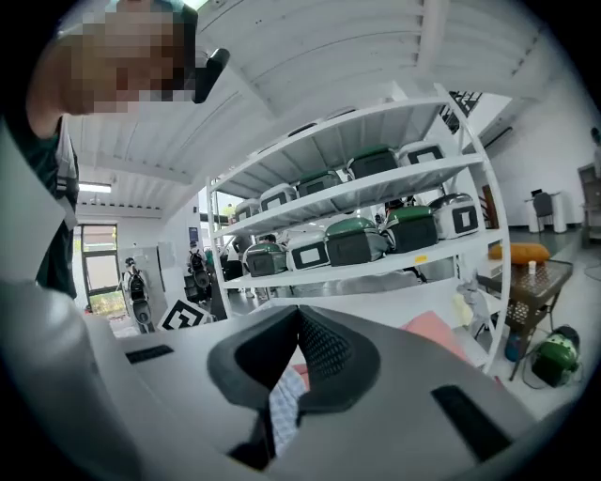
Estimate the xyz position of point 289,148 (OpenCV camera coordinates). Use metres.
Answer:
(-0.081, -0.615, 0.884)

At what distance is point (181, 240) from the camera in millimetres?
3301

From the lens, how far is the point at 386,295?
106.8cm

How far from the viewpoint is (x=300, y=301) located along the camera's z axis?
137.6cm

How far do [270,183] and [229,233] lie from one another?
648 millimetres

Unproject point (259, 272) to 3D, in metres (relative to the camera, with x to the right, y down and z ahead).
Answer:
(-0.317, 0.267, 1.038)

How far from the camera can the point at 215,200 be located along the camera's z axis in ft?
15.77

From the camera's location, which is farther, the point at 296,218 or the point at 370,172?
the point at 296,218

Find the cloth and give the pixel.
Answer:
[285, 406]

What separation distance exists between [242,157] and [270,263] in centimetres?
173.2

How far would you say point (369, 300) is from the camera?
107.4 centimetres

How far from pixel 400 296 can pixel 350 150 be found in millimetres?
1256

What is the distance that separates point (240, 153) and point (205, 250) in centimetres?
347.8

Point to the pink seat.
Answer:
(438, 335)

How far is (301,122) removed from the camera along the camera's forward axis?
1.45 metres

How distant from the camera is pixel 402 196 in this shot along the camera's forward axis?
1.02m

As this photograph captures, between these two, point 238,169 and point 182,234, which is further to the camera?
point 182,234

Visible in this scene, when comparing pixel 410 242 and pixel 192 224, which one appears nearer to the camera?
pixel 410 242

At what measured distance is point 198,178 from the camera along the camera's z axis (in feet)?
6.75
